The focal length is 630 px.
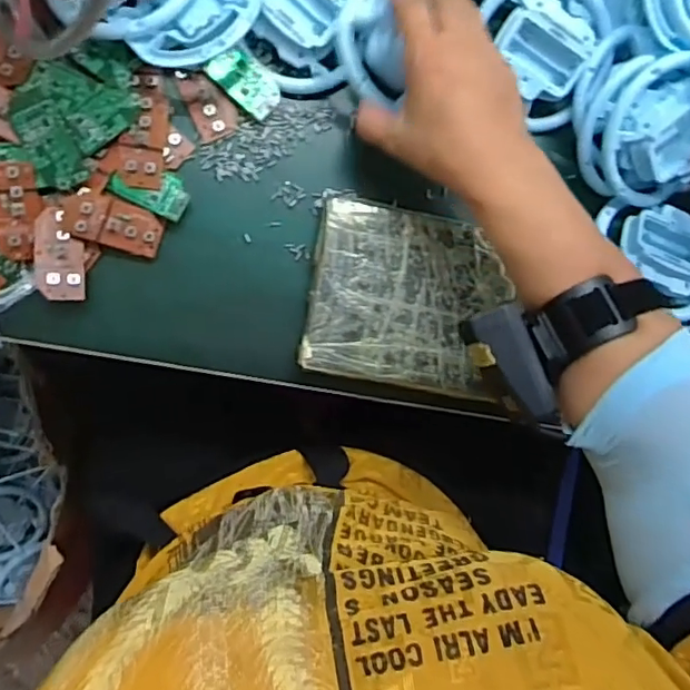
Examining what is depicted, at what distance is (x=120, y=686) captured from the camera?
0.244m

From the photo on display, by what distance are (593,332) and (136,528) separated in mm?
453

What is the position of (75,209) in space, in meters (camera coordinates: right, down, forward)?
(-0.175, -0.088, 0.410)

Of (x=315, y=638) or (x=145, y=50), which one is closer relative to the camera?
(x=315, y=638)

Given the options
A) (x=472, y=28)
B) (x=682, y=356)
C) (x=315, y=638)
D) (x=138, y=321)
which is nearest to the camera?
(x=315, y=638)

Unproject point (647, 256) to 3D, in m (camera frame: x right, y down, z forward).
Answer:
(0.221, -0.065, 0.463)

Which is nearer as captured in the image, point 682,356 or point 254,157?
point 682,356

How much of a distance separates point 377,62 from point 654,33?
7.59 inches

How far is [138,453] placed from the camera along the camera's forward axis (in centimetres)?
60.3

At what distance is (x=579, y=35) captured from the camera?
44.9 cm

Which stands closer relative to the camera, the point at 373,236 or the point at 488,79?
the point at 488,79

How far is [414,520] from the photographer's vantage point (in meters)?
0.419

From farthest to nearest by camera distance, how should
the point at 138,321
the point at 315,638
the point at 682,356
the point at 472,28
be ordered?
the point at 138,321
the point at 472,28
the point at 682,356
the point at 315,638

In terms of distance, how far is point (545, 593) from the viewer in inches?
10.94

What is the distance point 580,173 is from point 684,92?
0.272 ft

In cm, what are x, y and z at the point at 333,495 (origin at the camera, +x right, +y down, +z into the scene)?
(-0.8, 10.2, 42.6)

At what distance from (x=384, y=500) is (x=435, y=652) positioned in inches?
6.83

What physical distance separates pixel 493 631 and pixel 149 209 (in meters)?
0.328

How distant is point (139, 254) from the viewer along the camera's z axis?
426 millimetres

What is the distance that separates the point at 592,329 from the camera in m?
0.347

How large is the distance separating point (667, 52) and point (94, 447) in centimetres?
57.2

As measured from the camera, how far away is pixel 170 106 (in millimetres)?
430

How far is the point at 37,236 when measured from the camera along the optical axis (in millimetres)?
407
